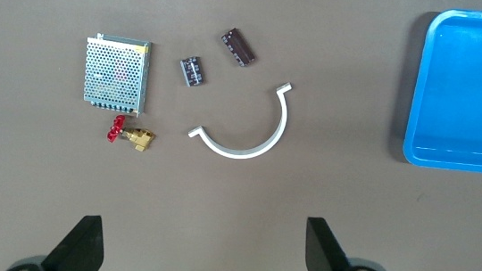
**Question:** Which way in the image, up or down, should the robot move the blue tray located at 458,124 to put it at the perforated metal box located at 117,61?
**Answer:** up

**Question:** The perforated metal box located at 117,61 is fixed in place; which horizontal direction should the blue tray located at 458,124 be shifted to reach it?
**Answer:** left

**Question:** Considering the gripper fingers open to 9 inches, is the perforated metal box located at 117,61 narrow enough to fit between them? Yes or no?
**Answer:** yes

